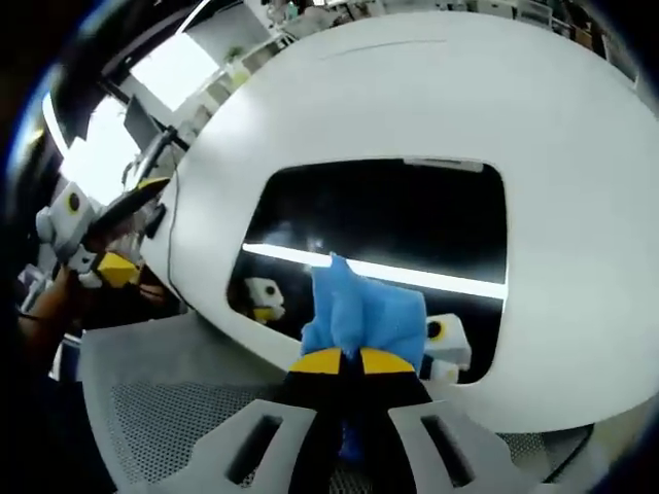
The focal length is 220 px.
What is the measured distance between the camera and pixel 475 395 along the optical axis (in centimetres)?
9.0

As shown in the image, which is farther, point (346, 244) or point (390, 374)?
point (346, 244)

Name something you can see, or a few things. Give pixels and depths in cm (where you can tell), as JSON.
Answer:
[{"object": "blue cleaning cloth", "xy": [362, 314], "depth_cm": 11.2}, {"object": "grey mesh chair seat", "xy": [165, 401]}, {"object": "white table", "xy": [432, 92], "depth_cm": 18.9}, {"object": "dark rectangular mirror", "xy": [391, 221]}]

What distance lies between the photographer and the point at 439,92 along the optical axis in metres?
0.186

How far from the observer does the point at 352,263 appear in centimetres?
15.1

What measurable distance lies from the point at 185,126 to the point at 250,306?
5177 millimetres

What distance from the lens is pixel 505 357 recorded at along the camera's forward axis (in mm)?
91

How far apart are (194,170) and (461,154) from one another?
52.3 centimetres

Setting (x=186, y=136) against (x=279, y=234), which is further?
(x=186, y=136)

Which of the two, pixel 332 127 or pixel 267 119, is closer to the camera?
pixel 332 127

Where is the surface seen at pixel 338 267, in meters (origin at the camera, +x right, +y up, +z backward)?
(-0.001, -0.009, -0.126)

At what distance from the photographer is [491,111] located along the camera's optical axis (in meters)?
0.149

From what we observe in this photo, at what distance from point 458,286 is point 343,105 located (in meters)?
0.255

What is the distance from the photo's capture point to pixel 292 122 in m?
0.270

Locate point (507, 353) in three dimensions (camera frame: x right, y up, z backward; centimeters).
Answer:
(10.2, -6.3, -9.2)

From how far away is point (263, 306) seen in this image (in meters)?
0.171

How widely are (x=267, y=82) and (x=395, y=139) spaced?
532 mm

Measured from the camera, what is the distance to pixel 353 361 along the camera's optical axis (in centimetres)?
9.8
